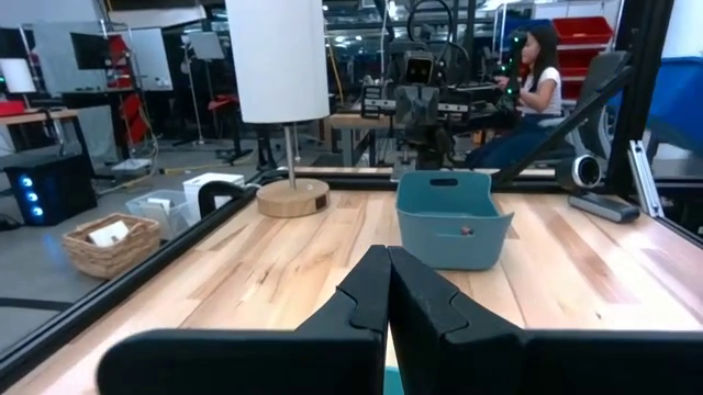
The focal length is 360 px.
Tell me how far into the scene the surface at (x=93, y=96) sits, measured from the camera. About 4.479 m.
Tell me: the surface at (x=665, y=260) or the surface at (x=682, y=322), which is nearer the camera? Closer: the surface at (x=682, y=322)
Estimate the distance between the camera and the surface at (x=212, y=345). Close to 0.034 m.
